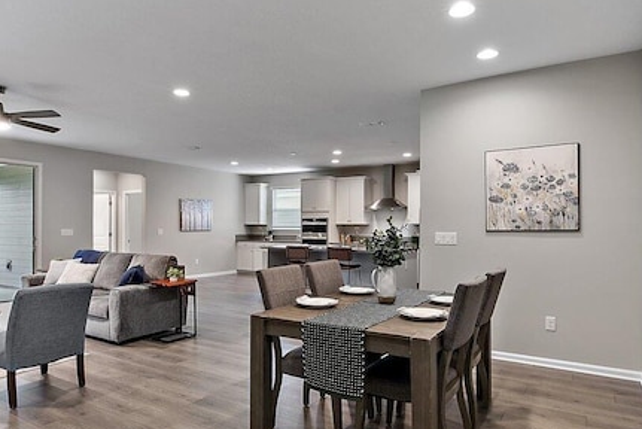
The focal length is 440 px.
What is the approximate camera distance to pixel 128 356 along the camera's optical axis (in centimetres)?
416

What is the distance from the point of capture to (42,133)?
6504 mm

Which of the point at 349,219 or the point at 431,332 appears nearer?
the point at 431,332

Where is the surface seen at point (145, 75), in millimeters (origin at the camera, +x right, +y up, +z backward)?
(-1638, 1295, -4052)

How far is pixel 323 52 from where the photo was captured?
3.57m

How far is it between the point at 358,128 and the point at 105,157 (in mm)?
5097

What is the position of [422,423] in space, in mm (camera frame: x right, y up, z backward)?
(462, -959, -2011)

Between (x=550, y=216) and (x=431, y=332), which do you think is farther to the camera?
(x=550, y=216)

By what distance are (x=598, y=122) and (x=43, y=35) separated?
4368mm

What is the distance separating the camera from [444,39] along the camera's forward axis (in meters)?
3.31

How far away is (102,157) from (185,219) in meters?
2.38

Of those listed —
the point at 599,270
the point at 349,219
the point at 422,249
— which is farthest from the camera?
the point at 349,219

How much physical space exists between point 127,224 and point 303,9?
324 inches

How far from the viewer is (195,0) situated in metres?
2.72

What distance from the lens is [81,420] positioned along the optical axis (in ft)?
9.03

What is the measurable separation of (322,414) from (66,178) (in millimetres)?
6870

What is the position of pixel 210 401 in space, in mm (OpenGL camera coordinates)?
(-793, -1341, -3109)

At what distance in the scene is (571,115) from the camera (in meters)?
3.80

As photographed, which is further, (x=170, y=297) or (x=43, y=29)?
(x=170, y=297)

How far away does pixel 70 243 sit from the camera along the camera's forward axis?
7.74 metres

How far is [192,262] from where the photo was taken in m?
10.3

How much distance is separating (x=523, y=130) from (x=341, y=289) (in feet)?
7.25

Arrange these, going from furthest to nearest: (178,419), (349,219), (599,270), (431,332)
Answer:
(349,219)
(599,270)
(178,419)
(431,332)
